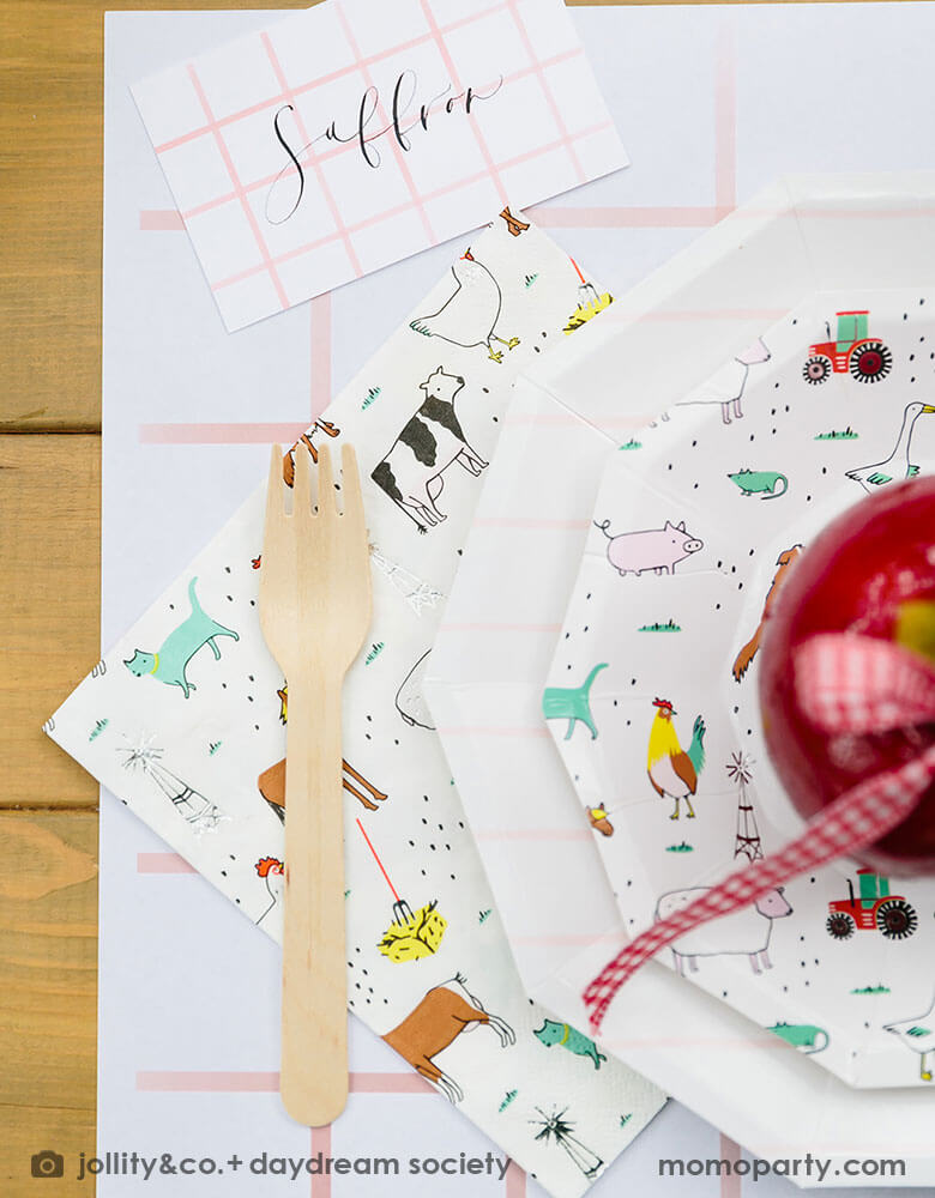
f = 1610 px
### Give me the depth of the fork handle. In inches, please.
14.7

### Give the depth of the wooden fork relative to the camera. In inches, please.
14.8

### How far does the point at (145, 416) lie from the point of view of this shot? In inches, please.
15.3

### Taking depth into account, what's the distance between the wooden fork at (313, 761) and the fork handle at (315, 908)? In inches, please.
1.3

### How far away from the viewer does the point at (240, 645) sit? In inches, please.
15.1

